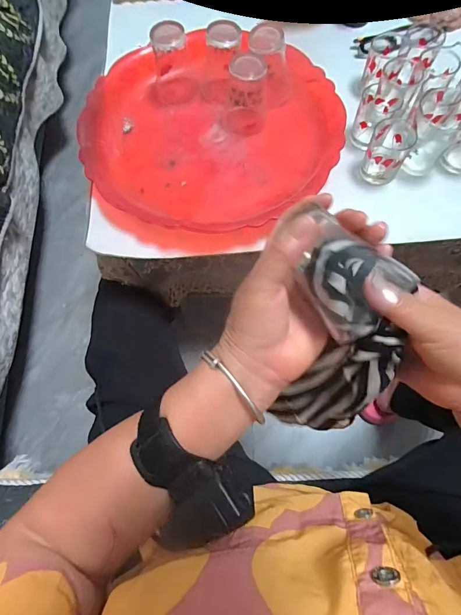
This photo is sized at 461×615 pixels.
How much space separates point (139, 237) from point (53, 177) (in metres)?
0.936

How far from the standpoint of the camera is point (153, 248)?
46.0cm

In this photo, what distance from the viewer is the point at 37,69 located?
97.2cm

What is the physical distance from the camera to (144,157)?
0.504m

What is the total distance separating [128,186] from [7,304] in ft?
1.540

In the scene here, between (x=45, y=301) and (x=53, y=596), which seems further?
(x=45, y=301)

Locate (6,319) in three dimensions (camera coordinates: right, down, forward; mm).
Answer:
(-467, 25, 748)

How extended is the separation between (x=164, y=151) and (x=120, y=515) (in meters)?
0.447

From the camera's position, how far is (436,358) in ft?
0.765

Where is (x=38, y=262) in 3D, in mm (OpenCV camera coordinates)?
(-556, -129, 1037)

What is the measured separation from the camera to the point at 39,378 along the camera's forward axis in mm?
908

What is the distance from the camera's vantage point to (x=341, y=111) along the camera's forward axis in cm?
49.3

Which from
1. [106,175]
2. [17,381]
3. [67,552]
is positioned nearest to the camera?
[67,552]

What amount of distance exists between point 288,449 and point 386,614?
711mm

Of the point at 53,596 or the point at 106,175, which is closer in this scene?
the point at 53,596

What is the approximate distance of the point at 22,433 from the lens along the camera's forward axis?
86.3 centimetres

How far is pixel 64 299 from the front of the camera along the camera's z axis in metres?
0.992

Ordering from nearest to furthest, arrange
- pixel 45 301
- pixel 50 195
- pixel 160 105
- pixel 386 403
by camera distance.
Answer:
1. pixel 160 105
2. pixel 386 403
3. pixel 45 301
4. pixel 50 195

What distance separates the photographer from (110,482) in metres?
0.251

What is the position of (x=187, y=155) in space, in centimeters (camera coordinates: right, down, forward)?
(-6.0, -21.3, 50.4)

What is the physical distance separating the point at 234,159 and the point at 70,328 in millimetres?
686

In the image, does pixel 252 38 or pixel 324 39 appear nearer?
pixel 252 38

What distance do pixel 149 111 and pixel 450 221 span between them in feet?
1.472
